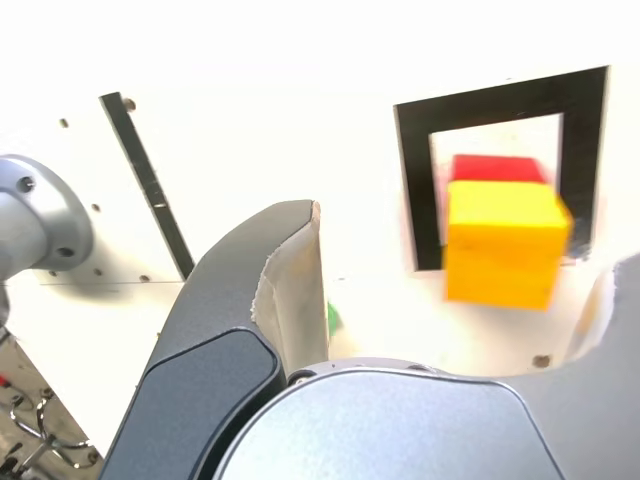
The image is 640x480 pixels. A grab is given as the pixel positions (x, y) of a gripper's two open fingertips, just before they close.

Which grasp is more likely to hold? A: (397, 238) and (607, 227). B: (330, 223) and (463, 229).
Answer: A

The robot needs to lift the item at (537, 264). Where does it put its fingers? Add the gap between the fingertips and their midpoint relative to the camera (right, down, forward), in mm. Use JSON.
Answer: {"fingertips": [[421, 227], [572, 235]], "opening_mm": 63, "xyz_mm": [79, -4, 174]}

